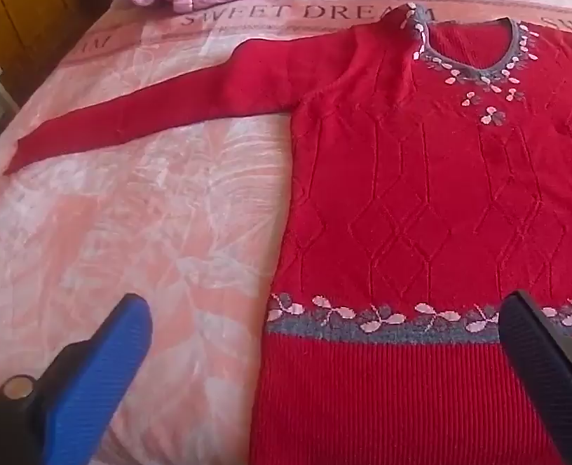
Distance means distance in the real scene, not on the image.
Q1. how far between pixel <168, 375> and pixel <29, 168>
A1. Straight line: 0.362 metres.

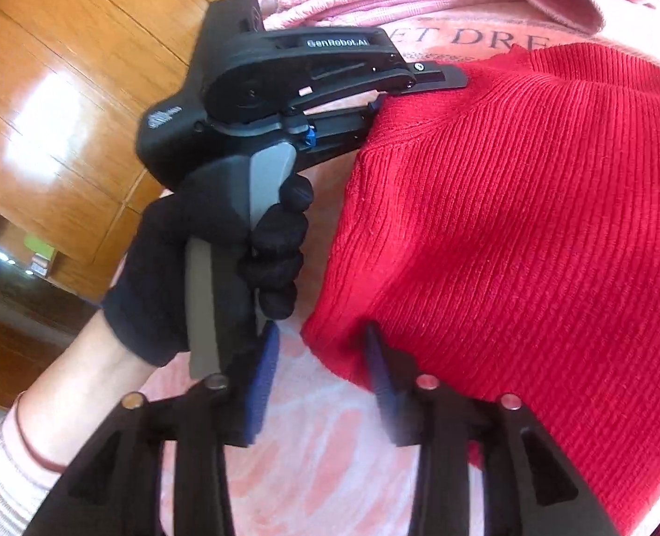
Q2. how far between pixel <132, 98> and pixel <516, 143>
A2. Straight line: 1.581 metres.

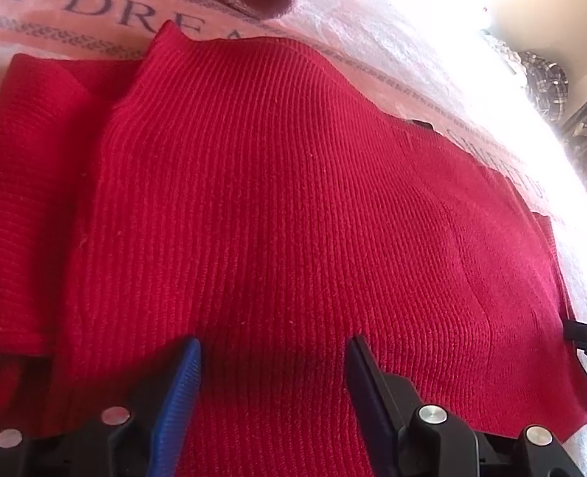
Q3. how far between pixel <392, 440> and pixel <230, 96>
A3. Straight line: 0.168 metres.

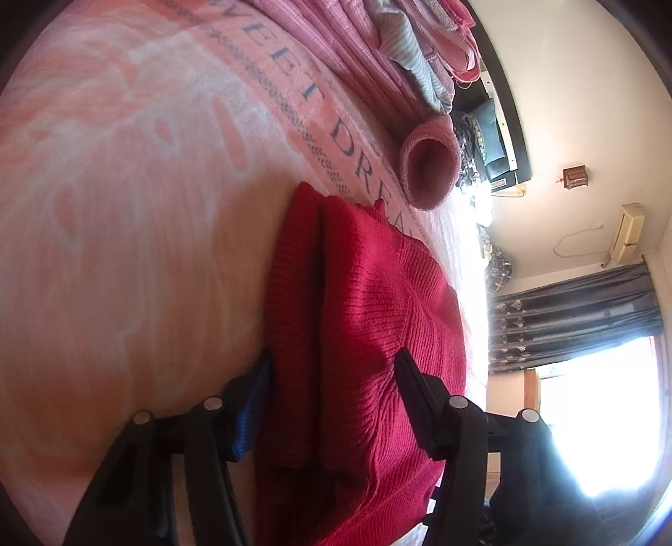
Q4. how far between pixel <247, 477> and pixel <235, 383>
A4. Straight line: 0.048 metres.

